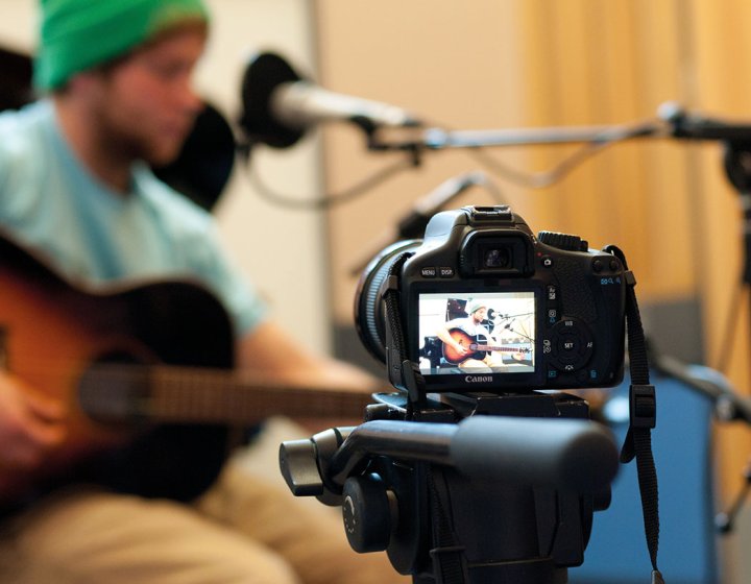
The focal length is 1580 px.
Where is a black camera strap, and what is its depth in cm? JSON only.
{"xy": [639, 420], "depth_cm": 82.9}
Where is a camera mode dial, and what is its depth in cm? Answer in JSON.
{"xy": [563, 241], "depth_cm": 85.4}
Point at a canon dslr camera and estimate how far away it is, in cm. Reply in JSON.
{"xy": [498, 306], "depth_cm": 82.5}
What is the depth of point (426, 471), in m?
0.818
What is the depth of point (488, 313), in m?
0.822
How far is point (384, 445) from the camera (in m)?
0.786
